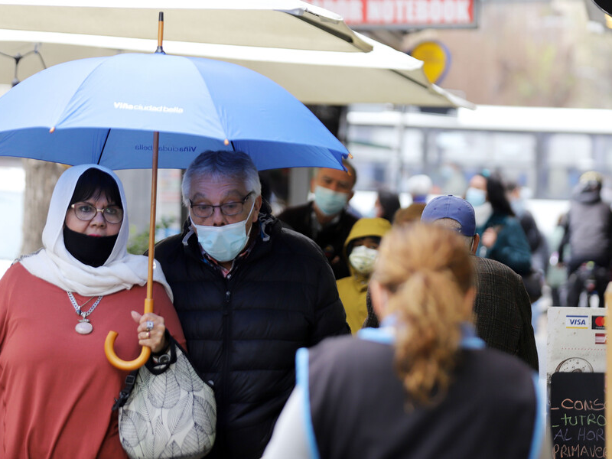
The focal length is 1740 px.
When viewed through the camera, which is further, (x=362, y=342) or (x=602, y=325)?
(x=602, y=325)

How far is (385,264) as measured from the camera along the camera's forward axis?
150 inches

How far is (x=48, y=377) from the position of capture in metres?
6.08

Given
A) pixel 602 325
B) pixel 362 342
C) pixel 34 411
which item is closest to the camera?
pixel 362 342

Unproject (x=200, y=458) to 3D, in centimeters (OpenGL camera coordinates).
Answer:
(-38, -83, -633)

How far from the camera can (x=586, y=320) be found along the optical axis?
24.4ft

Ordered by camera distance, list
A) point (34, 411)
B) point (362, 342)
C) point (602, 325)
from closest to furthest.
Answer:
point (362, 342)
point (34, 411)
point (602, 325)

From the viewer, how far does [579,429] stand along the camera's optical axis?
299 inches

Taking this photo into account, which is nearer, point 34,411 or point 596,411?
point 34,411

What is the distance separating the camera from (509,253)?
14.5 m

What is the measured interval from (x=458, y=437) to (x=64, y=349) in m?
2.72

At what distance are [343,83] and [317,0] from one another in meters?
4.86

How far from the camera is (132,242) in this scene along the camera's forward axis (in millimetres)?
14249

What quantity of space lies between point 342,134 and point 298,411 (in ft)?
54.7

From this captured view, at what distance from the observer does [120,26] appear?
27.1ft

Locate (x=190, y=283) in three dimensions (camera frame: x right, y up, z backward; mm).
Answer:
(-452, -212, -6851)

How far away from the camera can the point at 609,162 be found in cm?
3851

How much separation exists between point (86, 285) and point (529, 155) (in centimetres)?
3315

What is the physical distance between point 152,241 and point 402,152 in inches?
1188

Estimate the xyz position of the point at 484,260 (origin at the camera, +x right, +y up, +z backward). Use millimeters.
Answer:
(764, -133, -7462)

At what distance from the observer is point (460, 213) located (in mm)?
7215

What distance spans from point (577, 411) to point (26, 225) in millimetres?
6815

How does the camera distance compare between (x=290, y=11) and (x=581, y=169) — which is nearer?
(x=290, y=11)
